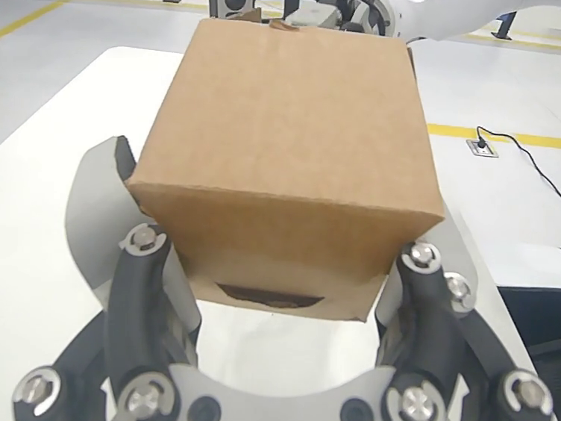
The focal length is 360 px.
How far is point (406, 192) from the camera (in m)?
0.085
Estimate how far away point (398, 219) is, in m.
0.085
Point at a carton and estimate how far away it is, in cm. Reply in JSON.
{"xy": [289, 136], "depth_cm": 9.1}
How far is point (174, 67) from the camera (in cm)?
67.3
